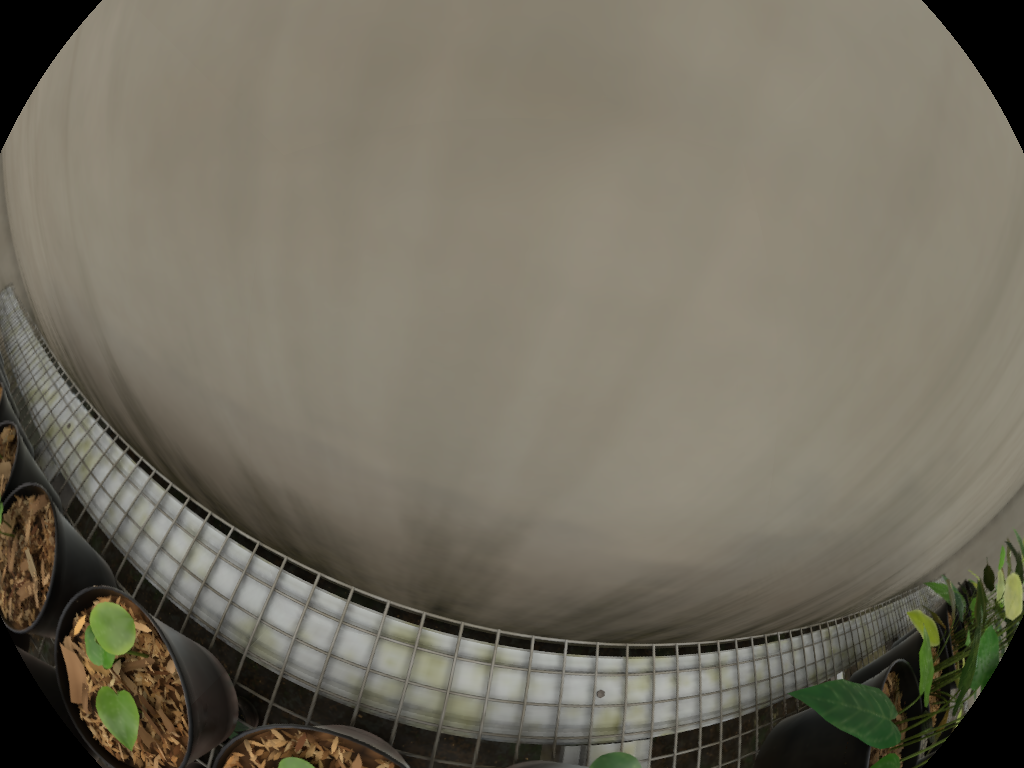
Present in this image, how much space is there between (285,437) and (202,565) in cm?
15.7

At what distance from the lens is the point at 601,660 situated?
0.183 meters

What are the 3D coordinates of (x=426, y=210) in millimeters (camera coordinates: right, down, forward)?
(-39, -80, 138)

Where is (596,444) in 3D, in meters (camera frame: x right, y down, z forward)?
(0.056, 0.040, 0.216)

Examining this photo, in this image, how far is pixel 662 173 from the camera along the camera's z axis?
0.113 meters

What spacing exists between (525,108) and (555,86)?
0.016m

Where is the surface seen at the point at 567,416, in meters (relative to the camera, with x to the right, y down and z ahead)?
(0.034, 0.020, 0.204)

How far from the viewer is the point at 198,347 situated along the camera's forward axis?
223 mm

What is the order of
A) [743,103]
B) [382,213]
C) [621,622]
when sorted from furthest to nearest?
[621,622] > [382,213] > [743,103]

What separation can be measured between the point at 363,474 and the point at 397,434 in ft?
0.281

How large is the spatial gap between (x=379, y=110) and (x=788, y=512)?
446 millimetres

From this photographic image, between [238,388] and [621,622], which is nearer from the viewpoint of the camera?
[238,388]

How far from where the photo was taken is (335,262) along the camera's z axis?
0.524 ft

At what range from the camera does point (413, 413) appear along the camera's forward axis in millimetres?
223

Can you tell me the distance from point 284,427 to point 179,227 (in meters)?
0.204

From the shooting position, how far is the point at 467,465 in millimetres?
250

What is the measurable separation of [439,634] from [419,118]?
286 millimetres

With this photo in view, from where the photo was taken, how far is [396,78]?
0.098 metres

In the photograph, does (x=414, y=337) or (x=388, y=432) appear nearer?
(x=414, y=337)

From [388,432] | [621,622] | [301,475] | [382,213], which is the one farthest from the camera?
[621,622]

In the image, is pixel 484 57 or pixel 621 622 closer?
pixel 484 57

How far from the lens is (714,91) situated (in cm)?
8.3

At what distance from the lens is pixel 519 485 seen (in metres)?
0.257
